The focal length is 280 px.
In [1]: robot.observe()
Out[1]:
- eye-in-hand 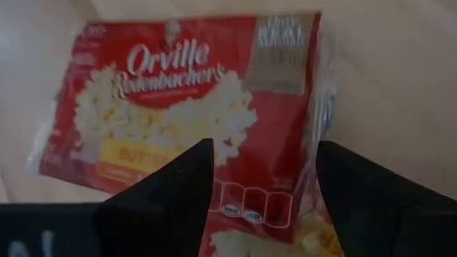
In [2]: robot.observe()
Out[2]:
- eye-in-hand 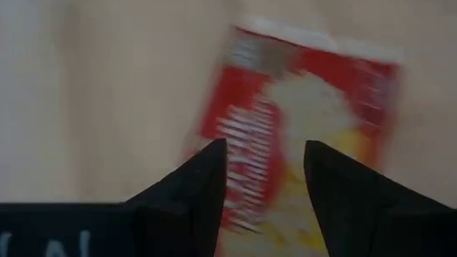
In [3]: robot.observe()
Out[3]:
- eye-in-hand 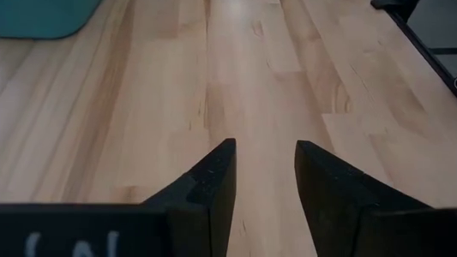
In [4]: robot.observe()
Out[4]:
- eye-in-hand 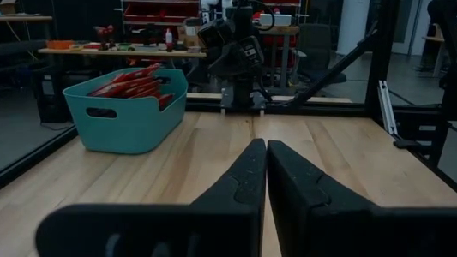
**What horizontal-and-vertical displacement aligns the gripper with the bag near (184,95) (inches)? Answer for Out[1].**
left: 1.7 inches, up: 0.4 inches

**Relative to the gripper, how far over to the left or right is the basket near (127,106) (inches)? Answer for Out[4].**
left: 8.6 inches

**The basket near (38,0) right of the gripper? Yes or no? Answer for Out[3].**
no

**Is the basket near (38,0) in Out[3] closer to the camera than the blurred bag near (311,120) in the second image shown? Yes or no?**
no

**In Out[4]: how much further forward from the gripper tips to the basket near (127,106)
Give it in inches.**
around 14.1 inches

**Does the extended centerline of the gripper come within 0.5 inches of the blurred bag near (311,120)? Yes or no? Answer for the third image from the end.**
no

